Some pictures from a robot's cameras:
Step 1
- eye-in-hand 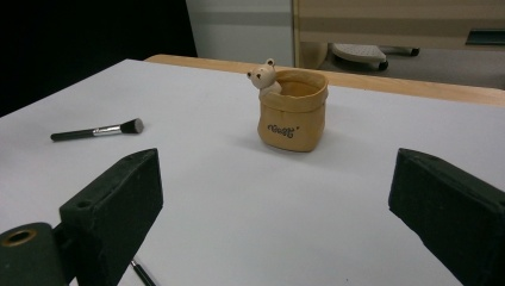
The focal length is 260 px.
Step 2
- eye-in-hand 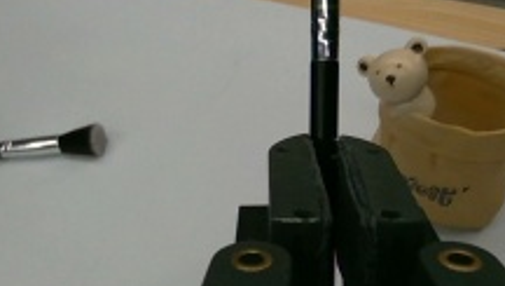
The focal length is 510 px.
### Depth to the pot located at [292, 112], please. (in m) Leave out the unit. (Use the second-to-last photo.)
0.277

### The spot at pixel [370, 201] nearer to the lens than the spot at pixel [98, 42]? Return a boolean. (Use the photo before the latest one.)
True

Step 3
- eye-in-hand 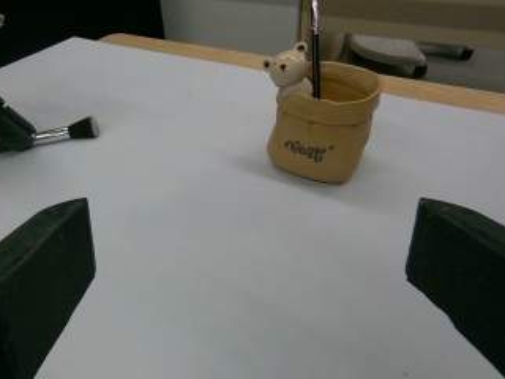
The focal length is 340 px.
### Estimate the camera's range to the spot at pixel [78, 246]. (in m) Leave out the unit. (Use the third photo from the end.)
0.061

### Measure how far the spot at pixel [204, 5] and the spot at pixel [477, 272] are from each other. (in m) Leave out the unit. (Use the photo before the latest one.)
0.469

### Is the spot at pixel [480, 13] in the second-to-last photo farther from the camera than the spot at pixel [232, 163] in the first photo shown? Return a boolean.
True

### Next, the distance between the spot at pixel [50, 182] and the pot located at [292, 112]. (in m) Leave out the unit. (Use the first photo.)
0.314

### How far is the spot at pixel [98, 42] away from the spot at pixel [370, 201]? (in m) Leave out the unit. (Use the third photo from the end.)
1.507

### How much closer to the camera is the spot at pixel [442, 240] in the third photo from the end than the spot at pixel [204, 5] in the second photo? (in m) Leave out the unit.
0.431

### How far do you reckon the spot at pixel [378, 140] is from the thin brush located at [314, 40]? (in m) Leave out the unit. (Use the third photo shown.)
0.116

